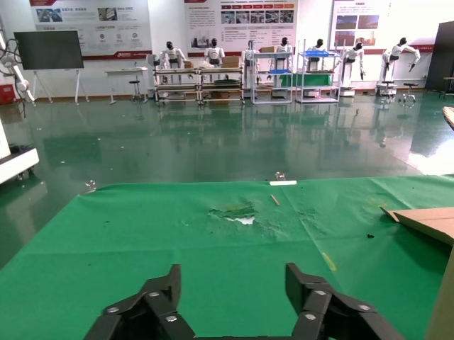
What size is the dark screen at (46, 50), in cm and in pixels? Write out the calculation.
True size ≈ 108.8 cm
Edge pixels: (19, 51), (80, 50)
Size in the image = √((80 - 19)² + (51 - 50)²) = 61 px
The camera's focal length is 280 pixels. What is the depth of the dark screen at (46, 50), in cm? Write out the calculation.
Depth = focal length · true size / size in the image = 280 · 108.8 / 61 = 499.4 cm
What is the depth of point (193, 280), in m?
0.445
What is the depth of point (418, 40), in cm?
535.6
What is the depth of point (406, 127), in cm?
360.0
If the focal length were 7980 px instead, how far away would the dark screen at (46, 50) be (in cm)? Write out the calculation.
Depth = focal length · true size / size in the image = 7980 · 108.8 / 61 = 14233.2 cm
